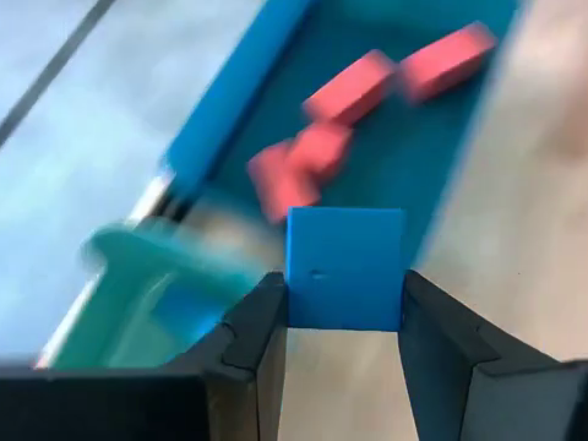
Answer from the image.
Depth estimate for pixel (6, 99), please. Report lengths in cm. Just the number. 155.4
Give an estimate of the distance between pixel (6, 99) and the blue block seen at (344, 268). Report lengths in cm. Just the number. 190.0
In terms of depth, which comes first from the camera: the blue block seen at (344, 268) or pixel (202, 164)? blue block seen at (344, 268)
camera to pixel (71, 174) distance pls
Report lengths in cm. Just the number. 139.5
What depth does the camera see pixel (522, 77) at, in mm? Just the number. 336
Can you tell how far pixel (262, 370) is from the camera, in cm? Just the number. 6.8
